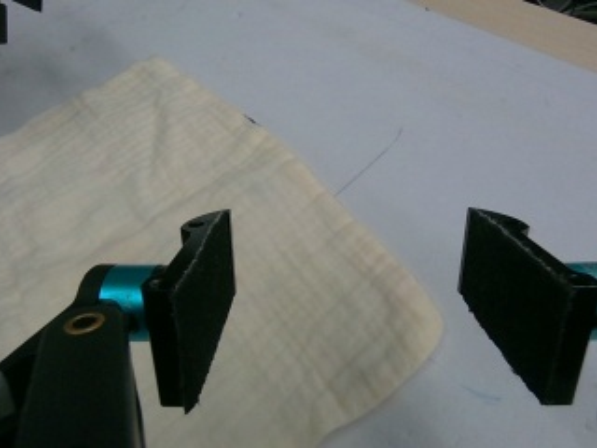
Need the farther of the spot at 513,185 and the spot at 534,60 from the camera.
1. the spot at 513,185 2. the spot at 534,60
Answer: 2
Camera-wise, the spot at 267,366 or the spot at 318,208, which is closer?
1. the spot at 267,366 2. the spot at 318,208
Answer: 1
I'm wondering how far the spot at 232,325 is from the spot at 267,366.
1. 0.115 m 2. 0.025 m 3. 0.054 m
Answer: 2
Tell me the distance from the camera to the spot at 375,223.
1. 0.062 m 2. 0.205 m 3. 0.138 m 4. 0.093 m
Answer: 2
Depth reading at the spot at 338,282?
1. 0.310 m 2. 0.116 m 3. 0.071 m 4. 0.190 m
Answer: 4
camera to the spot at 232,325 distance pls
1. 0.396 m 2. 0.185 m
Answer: 2
